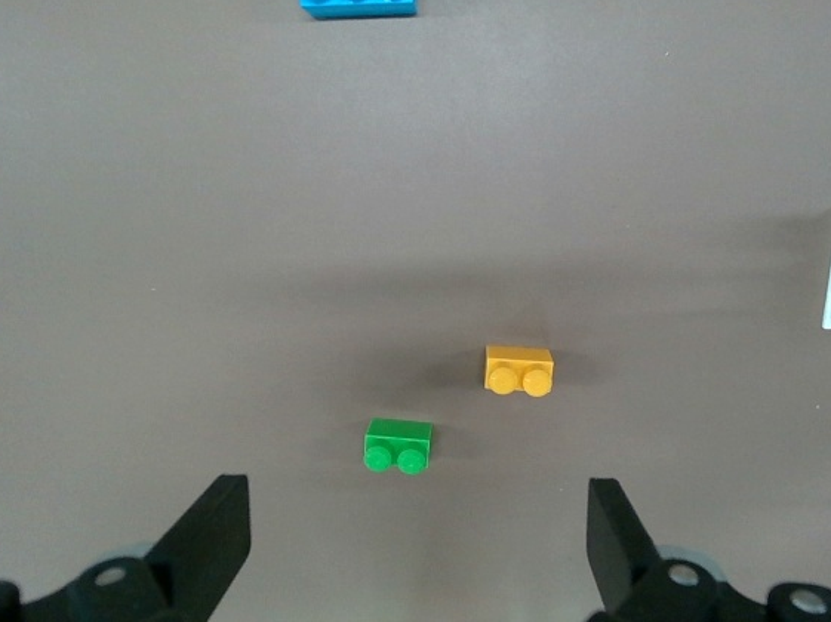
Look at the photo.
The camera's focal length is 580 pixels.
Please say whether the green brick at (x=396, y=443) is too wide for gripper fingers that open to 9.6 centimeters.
No.
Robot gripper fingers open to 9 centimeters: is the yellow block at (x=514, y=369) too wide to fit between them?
No.
